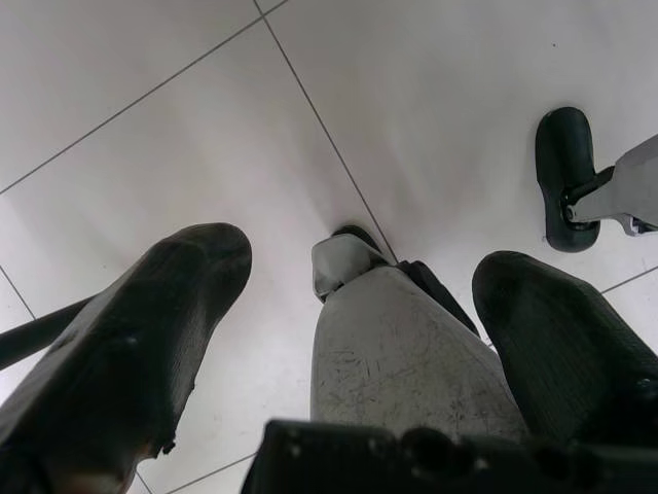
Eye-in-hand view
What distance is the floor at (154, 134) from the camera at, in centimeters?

Approximately 56.4 centimeters.

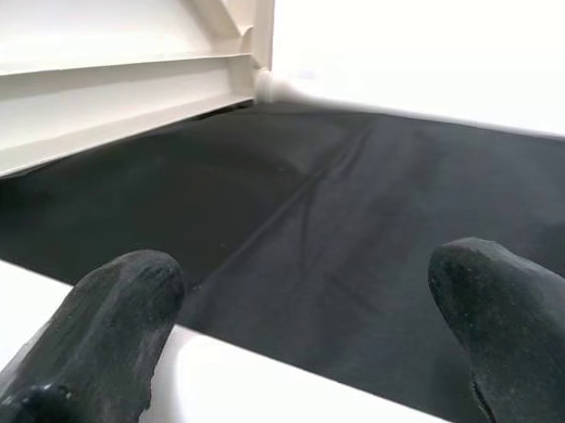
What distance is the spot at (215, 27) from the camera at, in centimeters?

Approximately 47.0 centimeters.

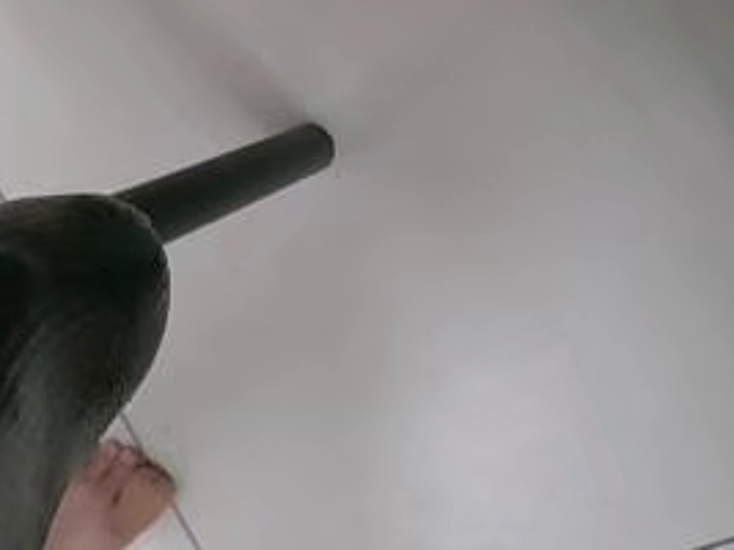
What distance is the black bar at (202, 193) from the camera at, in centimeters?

Approximately 51.5 centimeters.

